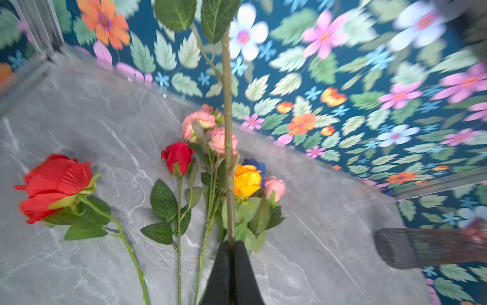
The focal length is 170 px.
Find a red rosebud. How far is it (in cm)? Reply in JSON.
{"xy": [178, 153], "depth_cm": 30.5}
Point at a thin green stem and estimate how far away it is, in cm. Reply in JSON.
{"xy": [83, 199], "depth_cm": 23.7}
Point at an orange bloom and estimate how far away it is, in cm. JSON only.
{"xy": [104, 21], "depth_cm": 32.5}
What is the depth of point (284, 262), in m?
0.360
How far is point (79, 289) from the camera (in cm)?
21.7
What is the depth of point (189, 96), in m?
0.442
